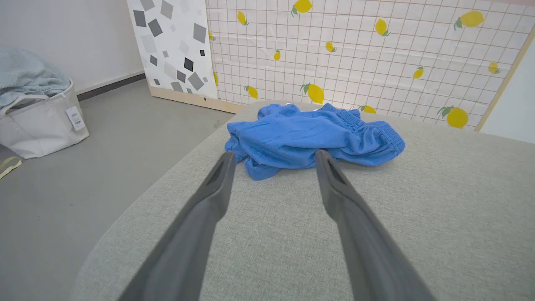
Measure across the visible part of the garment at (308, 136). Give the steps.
True size ≈ 23.7 cm
Edges: (224, 147), (391, 126)
Size in pixels = √((391 − 224)² + (147 − 126)²) = 168 px
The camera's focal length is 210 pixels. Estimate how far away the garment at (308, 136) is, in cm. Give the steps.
Depth = focal length × true size / size in pixels = 210 × 23.7 / 168 = 29.6 cm
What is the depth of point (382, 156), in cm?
28.4
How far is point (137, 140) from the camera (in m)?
1.03
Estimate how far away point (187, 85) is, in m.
1.28
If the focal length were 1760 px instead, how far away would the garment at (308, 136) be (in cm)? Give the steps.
Depth = focal length × true size / size in pixels = 1760 × 23.7 / 168 = 248.3 cm
